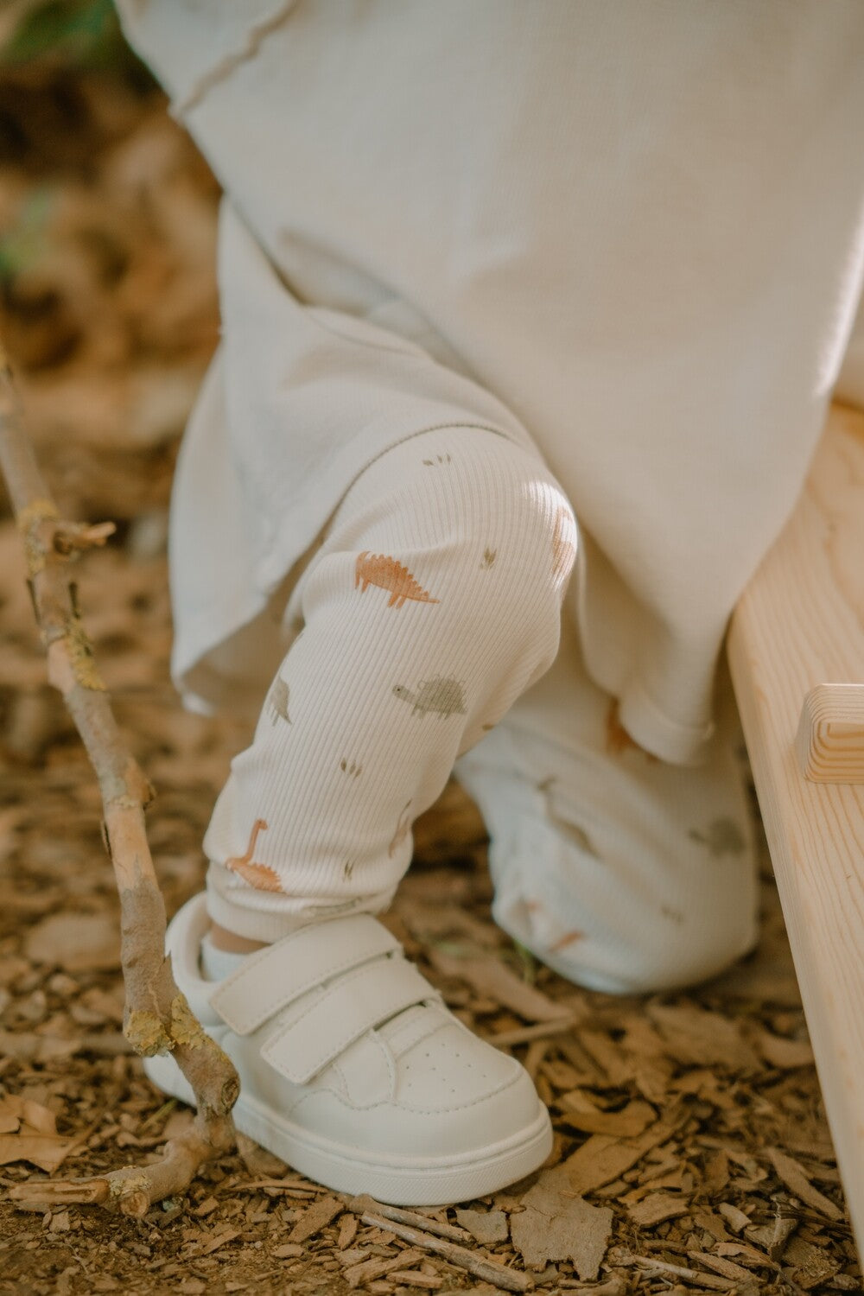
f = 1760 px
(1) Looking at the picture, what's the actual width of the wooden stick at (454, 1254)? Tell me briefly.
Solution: Somewhere near 0.6 centimeters.
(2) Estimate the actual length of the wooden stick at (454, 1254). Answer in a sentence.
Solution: That's around 5.9 centimeters.
